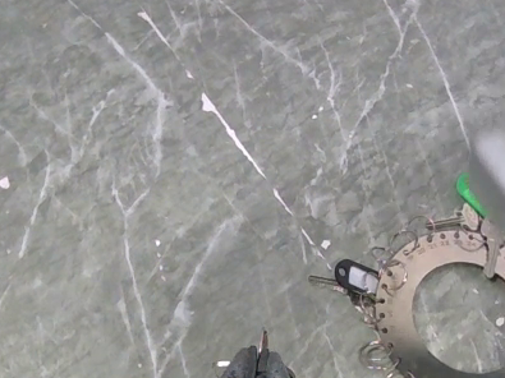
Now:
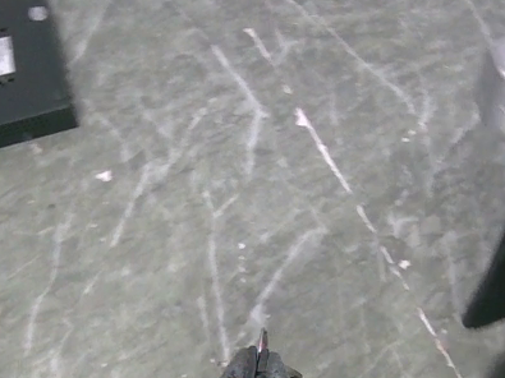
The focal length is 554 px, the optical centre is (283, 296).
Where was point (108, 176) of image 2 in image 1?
[6, 183]
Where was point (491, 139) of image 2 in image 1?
[399, 109]
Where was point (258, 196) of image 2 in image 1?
[170, 188]
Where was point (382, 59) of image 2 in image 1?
[284, 35]
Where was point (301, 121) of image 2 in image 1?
[206, 107]
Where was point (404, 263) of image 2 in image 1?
[325, 243]
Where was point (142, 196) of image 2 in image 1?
[46, 200]
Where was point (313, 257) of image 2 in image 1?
[233, 246]
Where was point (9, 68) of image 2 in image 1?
out of view
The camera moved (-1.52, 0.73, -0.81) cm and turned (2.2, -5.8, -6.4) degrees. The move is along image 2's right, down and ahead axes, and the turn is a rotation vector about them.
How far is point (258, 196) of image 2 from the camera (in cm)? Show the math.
Same point in image 1: (170, 188)
Lens distortion: small
Without the rotation = (170, 188) rotated by (-2.2, 5.8, 6.4) degrees = (239, 203)
Shift in x = 239 - 258 = -19 px
Pixels from centre = 239 - 283 = -44 px
Depth = (focal length × move right - pixels from centre × move ahead) / shift = (554 × (-1.52) - (-44) × (-0.81)) / (-19) = (-842.08 - 35.64) / (-19) = -877.72 / (-19) = 46.2 cm
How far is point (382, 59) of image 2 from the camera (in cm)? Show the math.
Same point in image 1: (284, 35)
Lens distortion: small
Without the rotation = (284, 35) rotated by (-2.2, 5.8, 6.4) degrees = (367, 63)
Shift in x = 367 - 382 = -15 px
Pixels from centre = 367 - 283 = 84 px
Depth = (focal length × move right - pixels from centre × move ahead) / shift = (554 × (-1.52) - 84 × (-0.81)) / (-15) = (-842.08 - (-68.04)) / (-15) = -774.04 / (-15) = 51.6 cm
